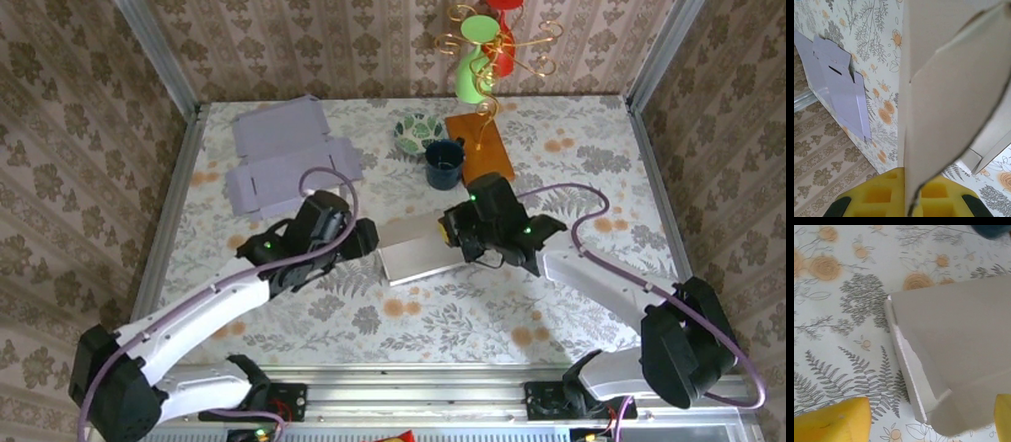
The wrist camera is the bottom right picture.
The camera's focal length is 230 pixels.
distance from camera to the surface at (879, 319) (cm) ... 25.4
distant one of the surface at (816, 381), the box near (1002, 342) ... surface at (816, 381)
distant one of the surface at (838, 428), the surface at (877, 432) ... surface at (877, 432)
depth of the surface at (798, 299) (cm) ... 23.2
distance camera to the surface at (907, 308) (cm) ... 21.8
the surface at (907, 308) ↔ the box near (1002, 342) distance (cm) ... 9.3
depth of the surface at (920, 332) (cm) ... 18.9
